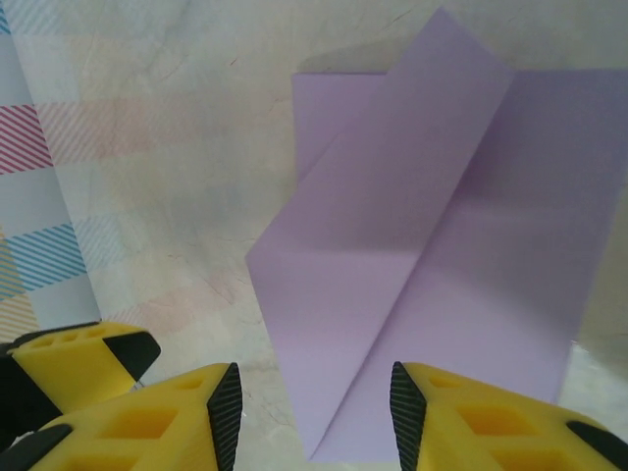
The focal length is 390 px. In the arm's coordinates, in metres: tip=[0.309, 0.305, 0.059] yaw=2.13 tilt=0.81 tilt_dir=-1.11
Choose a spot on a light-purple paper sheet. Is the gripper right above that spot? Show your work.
Light-purple paper sheet: at (437, 239)
Going straight down, the gripper lands at: (422, 305)
Offset right in the image: about 0.003 m
Offset up in the image: about 0.024 m
Image right, in the arm's axes = (cos(yaw), sin(yaw)) = (cos(2.13), sin(2.13)) = (-0.531, 0.848)
Image up, in the arm's axes = (-sin(yaw), cos(yaw)) = (-0.848, -0.531)
Move = offset right * image right + offset up * image up = 0.003 * (-0.531, 0.848) + 0.024 * (-0.848, -0.531) = (-0.022, -0.010) m
New position = tip + move = (0.309, 0.305) + (-0.022, -0.010) = (0.287, 0.295) m
Distance to move = sqrt((-0.022)^2 + (-0.010)^2) = 0.024 m
Lined up (within 0.02 m)? 0.024 >= 0.02, so no
